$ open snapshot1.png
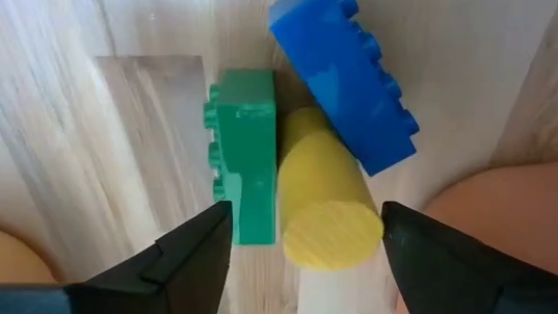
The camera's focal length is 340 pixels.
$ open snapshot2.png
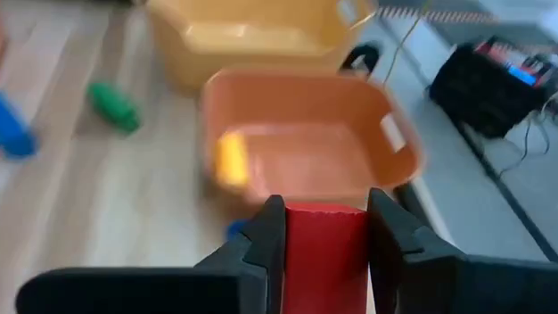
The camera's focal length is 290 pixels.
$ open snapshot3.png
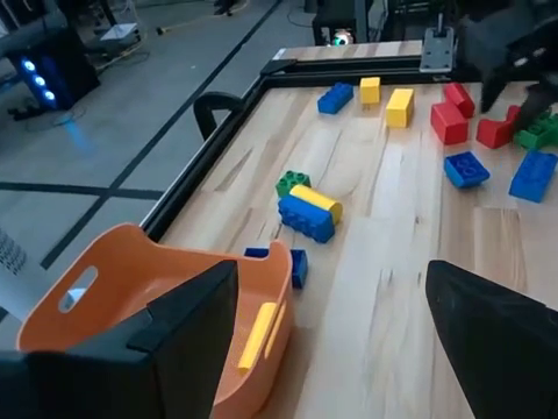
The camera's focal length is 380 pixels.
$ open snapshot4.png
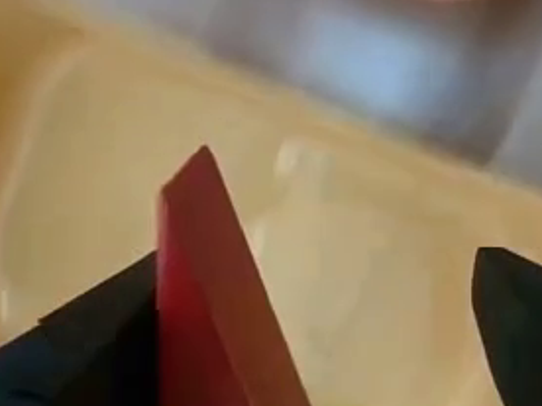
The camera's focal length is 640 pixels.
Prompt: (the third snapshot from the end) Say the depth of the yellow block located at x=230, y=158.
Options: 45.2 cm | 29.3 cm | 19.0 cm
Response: 29.3 cm

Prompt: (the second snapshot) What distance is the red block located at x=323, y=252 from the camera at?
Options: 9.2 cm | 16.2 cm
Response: 9.2 cm

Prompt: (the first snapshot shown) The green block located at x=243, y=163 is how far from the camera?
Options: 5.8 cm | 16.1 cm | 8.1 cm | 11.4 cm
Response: 11.4 cm

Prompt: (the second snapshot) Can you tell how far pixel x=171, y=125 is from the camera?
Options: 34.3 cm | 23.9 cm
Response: 34.3 cm

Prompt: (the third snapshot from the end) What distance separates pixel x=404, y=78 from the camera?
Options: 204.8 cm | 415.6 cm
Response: 204.8 cm

